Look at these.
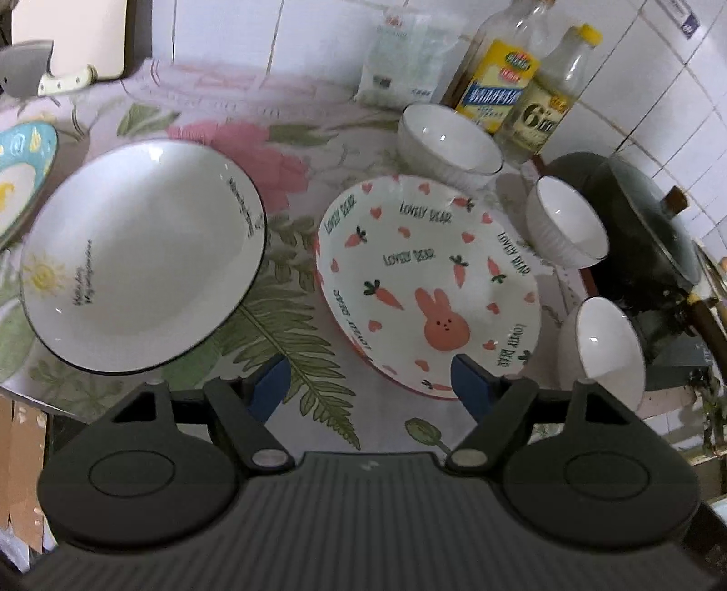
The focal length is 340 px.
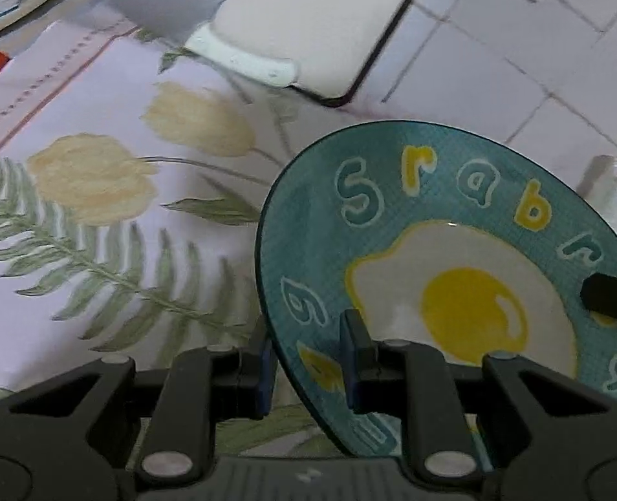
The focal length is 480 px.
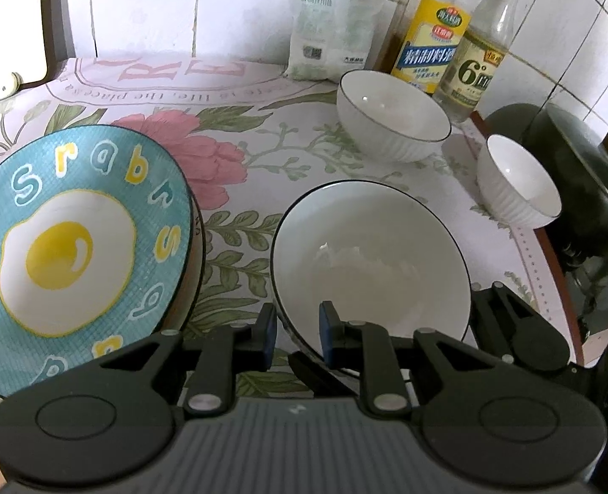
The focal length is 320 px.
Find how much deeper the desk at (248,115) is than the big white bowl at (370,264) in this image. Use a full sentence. The depth offset of the desk at (248,115) relative to the big white bowl at (370,264) is 3.8 inches.
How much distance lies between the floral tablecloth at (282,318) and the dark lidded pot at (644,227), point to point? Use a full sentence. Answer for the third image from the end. A string stretched from the floral tablecloth at (282,318) to the dark lidded pot at (644,227) would measure 17.1 inches.
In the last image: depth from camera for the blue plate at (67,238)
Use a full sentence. The range from the camera to the blue plate at (67,238) is 6.7 inches.
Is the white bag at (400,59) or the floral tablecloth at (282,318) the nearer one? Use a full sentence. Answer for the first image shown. Between the floral tablecloth at (282,318) and the white bag at (400,59), the nearer to the camera turns out to be the floral tablecloth.
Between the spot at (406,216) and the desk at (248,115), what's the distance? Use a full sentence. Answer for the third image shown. The 3D distance between the spot at (406,216) and the desk at (248,115) comes to 7.9 inches.
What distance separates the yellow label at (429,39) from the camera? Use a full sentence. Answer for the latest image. The camera sees the yellow label at (429,39) at a depth of 11.6 inches.
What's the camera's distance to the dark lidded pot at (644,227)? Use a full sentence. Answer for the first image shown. Looking through the camera, the dark lidded pot at (644,227) is about 12.7 inches away.
